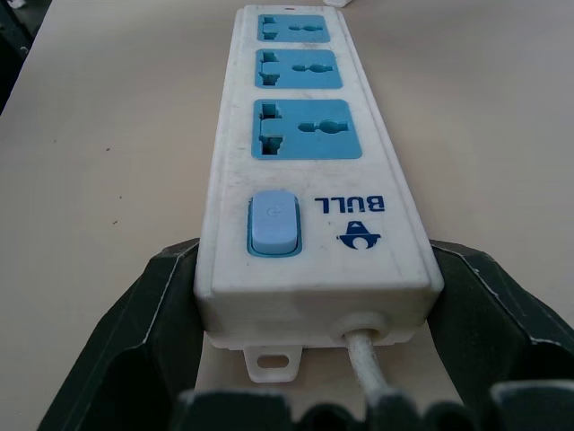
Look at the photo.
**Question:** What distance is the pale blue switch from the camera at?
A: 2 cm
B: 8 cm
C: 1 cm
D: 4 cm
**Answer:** B: 8 cm

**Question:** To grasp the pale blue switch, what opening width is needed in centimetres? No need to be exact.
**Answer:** 1 cm

